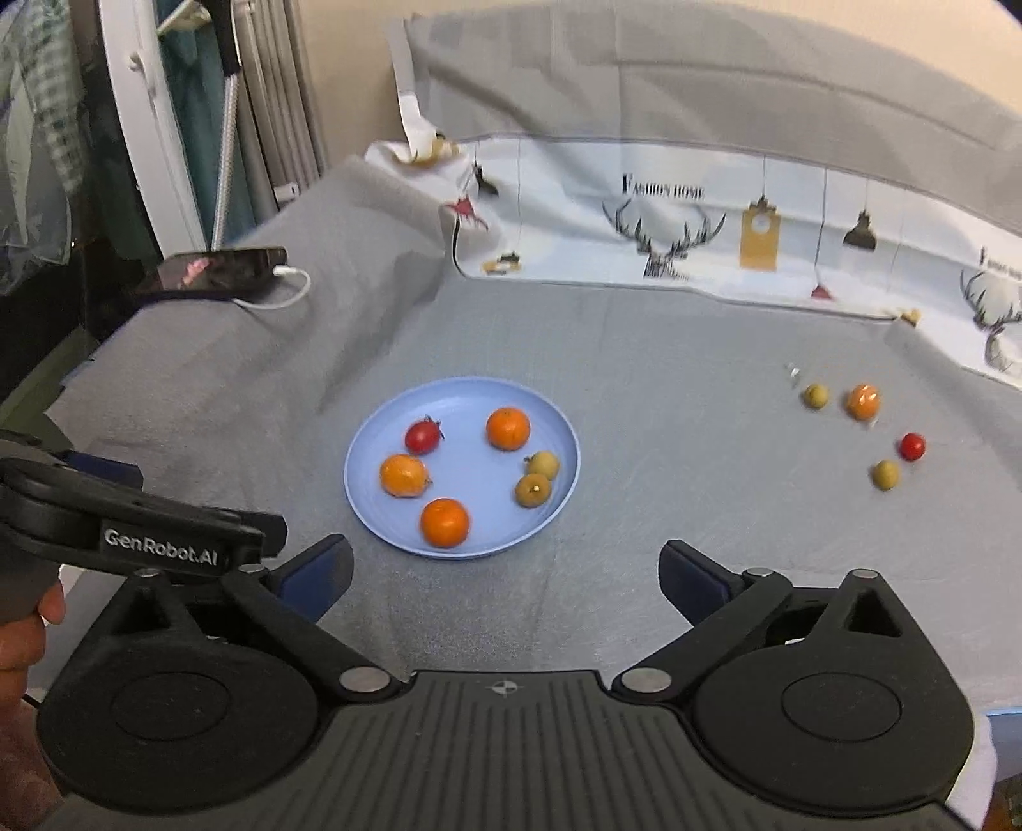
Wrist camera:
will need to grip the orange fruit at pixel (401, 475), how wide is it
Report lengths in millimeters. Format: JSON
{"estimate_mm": 40}

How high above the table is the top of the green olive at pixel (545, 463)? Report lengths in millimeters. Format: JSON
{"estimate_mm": 26}

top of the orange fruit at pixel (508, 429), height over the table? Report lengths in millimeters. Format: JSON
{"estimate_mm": 32}

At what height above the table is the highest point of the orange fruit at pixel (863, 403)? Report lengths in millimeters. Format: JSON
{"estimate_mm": 29}

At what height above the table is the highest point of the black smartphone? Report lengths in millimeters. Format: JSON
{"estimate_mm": 187}

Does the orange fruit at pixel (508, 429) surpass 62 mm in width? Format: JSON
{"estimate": false}

